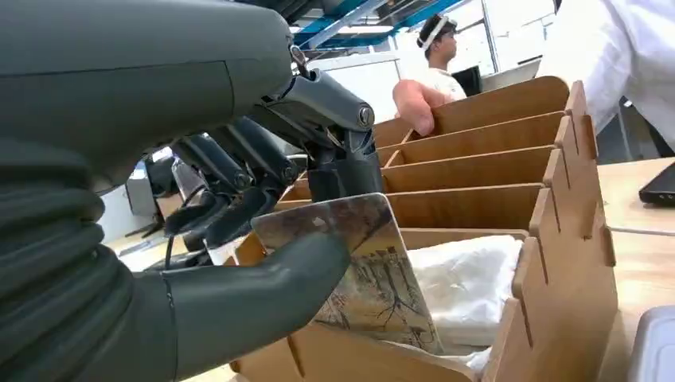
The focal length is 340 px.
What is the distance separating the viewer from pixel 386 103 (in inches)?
21.58

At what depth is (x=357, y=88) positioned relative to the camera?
0.512 meters
